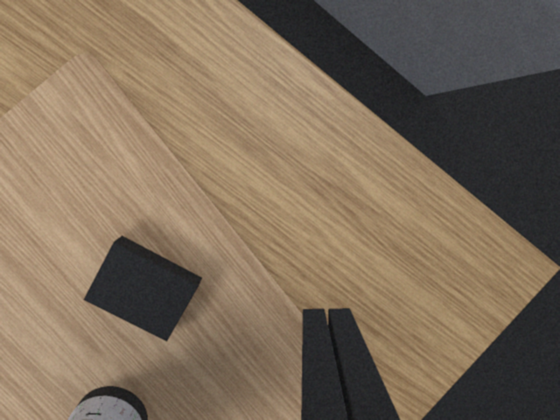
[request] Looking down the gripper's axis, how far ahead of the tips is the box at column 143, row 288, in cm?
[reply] 22.7cm
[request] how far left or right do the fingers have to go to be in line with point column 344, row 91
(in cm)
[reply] right by 3.9cm
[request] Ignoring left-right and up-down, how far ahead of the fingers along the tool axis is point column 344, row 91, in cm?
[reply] 26.2cm
